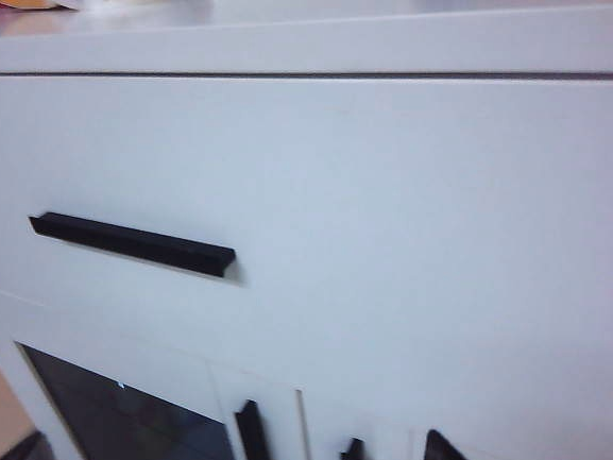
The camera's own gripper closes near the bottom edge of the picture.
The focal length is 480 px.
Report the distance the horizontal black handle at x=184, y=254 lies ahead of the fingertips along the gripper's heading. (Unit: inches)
Approx. 6.1in.
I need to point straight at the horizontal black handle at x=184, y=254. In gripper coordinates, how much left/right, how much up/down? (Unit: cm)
Left 4.4cm / down 5.2cm.
